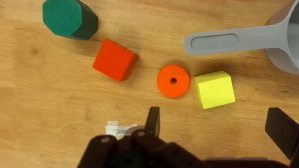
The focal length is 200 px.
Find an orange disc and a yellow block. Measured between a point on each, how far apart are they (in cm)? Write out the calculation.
Orange disc: at (165, 83), depth: about 22.0 cm
Yellow block: at (216, 91), depth: about 20.3 cm
Offset in the image plane: about 5.3 cm
Depth offset = 22.0 - 20.3 = 1.7 cm
Straight-line distance = sqrt(offset in the image plane^2 + depth offset^2) = sqrt(5.3^2 + 1.7^2) = 5.6 cm
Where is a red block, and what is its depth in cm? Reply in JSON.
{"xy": [112, 60], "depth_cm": 19.8}
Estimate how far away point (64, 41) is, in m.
0.224
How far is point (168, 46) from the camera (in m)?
0.225
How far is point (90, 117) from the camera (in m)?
0.235
